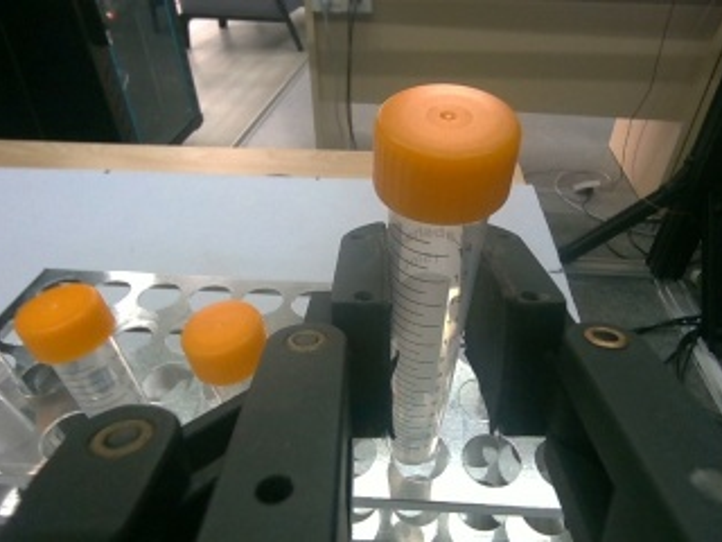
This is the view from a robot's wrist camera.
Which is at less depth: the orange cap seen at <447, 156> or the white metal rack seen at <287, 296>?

The orange cap.

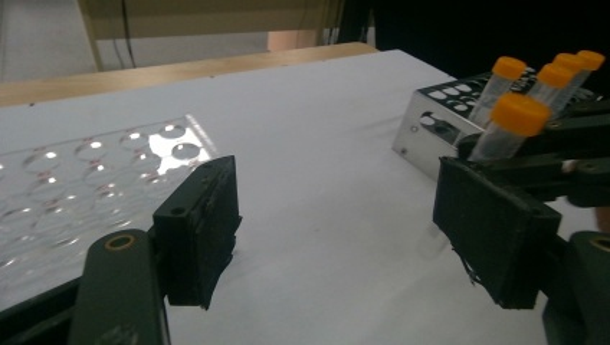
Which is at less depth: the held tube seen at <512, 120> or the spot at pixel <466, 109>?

The held tube seen at <512, 120>.

